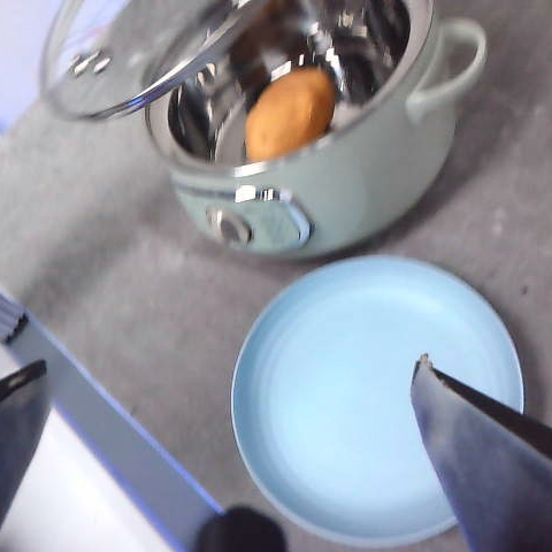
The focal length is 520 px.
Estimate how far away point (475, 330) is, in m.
0.362
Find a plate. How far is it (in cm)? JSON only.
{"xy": [374, 392], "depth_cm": 37.7}
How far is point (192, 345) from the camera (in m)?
0.472
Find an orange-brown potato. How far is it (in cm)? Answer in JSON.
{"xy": [290, 112], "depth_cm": 41.5}
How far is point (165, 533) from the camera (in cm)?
41.1
